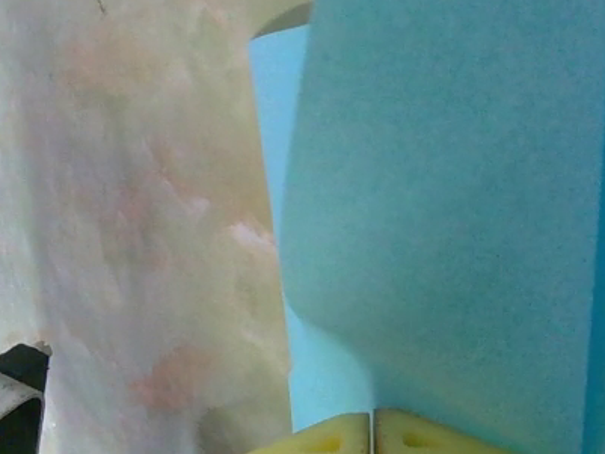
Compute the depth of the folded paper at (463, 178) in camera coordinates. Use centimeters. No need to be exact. 6 cm.
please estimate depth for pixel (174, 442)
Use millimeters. 184 mm.
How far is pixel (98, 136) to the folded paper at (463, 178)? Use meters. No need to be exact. 0.13 m.
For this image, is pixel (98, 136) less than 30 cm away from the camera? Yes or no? Yes.
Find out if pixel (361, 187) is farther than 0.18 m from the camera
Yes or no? No.
